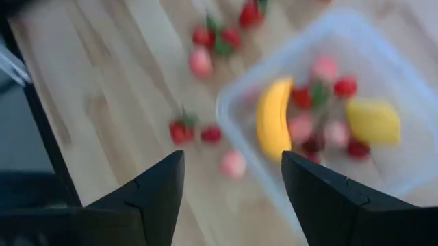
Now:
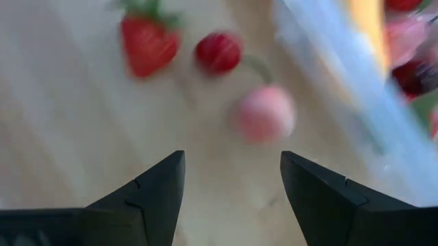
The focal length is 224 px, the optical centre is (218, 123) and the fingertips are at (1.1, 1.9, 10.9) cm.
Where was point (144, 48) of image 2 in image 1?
[178, 136]
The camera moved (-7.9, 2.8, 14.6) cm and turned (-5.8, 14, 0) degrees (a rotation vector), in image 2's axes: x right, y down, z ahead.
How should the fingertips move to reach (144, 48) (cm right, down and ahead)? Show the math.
Match in image 1: (178, 136)
Lens distortion: small
Without the rotation = (178, 136) rotated by (5.8, -14, 0) degrees = (118, 113)
Parallax in y = 113 − 48 = 65 px
Pixels from centre = 113 − 123 = -10 px
Depth = (focal length × move down − pixels from centre × move ahead) ÷ parallax = (224 × 2.8 − (-10) × 14.6) ÷ 65 = (627.2 − (-146)) ÷ 65 = 773.2 ÷ 65 = 11.9 cm
Right of the camera = (x − centre x) × depth ÷ focal length = (144 − 218) × 11.9 ÷ 224 = -3.9 cm
Down from the camera = (y − centre y) × depth ÷ focal length = (48 − 123) × 11.9 ÷ 224 = -4.0 cm
Offset = (right, down, depth) − fingertips = (-3.9, -4.0, 11.9) − (1.1, 1.9, 10.9) = (-5.0, -5.9, 1.0) cm
Between the fingers? no
